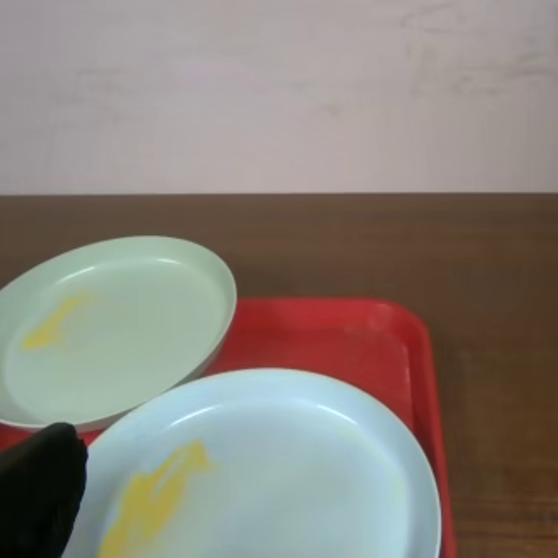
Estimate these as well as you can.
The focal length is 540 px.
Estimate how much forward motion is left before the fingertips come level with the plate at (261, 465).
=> approx. 15 centimetres
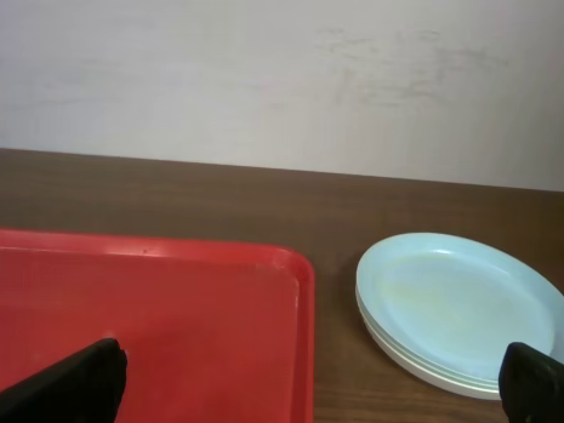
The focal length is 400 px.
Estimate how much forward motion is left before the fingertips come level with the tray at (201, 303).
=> approx. 21 centimetres
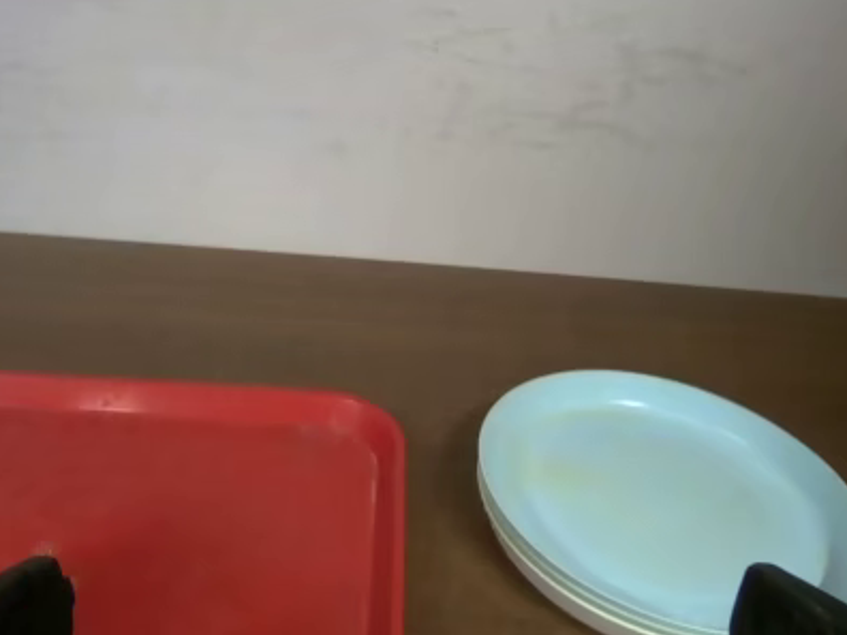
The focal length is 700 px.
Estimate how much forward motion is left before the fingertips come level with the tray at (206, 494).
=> approx. 21 centimetres
